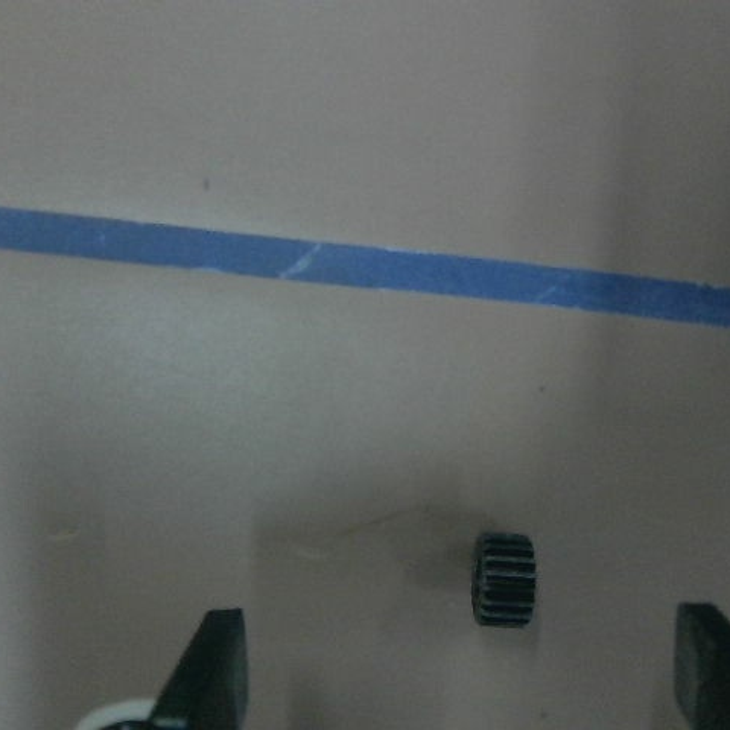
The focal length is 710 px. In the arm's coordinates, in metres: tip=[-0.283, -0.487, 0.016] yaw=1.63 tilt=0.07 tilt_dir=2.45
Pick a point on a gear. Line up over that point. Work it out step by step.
Gear: pixel (504, 578)
Going straight down, the gripper lands at: (446, 587)
Offset right in the picture ≈ 0.012 m
Offset up in the picture ≈ 0.006 m
Picture right, in the arm's axes = (cos(yaw), sin(yaw)) = (cos(1.63), sin(1.63)) = (-0.059, 0.998)
Picture up, in the arm's axes = (-sin(yaw), cos(yaw)) = (-0.998, -0.059)
Move = offset right · picture right + offset up · picture up = 0.012 · (-0.059, 0.998) + 0.006 · (-0.998, -0.059) = (-0.007, 0.012) m
Target = tip + move = (-0.283, -0.487) + (-0.007, 0.012) = (-0.290, -0.475) m
Length of the move = √((-0.007)² + 0.012²) = 0.014 m
Already lined up (within 0.02 m)? 0.014 < 0.02, so yes
